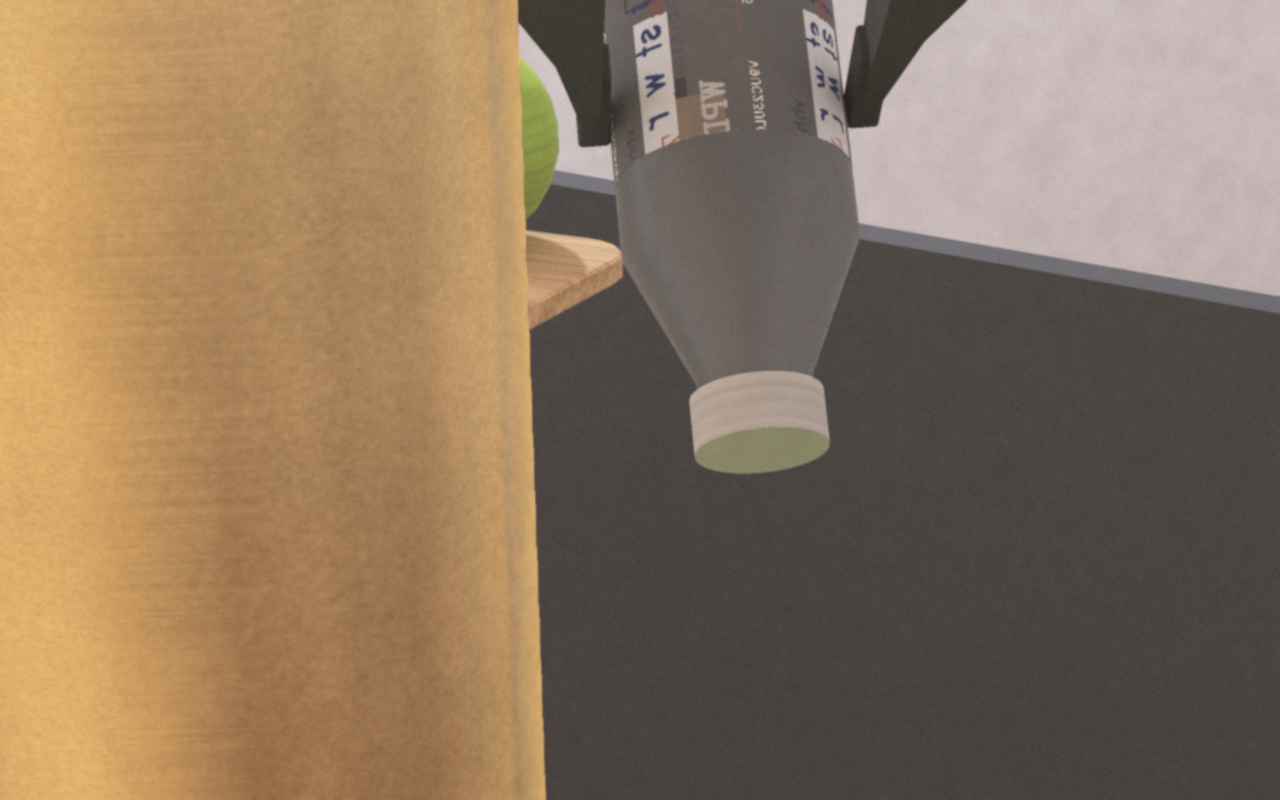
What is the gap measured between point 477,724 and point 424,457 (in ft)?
0.133

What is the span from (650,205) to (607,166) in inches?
141.52

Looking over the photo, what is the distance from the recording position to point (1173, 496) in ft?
3.612

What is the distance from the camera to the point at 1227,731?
1.112 meters

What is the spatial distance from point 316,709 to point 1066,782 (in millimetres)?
824

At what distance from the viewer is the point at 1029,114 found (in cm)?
450.9

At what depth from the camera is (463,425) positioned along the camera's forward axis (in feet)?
1.220

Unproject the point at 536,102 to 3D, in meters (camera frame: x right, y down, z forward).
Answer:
(-0.031, -0.089, 0.909)

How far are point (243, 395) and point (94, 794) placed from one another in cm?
5.7

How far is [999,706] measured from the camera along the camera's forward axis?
117.0cm

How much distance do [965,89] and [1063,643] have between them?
3.368 m

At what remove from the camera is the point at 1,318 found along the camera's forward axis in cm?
35.1

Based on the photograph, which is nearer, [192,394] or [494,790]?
[192,394]

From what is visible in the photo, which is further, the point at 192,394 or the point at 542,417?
the point at 542,417

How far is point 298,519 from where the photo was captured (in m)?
0.359

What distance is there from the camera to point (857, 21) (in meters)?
4.350

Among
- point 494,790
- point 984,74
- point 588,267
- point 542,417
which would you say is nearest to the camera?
point 494,790

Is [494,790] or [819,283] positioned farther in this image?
[819,283]

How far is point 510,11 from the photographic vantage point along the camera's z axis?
37.3 centimetres

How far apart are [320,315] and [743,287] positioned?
0.320m

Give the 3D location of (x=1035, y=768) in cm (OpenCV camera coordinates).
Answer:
(15.2, 14.1, 116.7)

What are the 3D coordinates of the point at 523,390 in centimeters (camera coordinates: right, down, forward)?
(-1.5, -0.1, 39.1)

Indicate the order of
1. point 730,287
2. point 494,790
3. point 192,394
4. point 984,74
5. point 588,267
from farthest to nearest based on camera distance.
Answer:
point 984,74, point 588,267, point 730,287, point 494,790, point 192,394
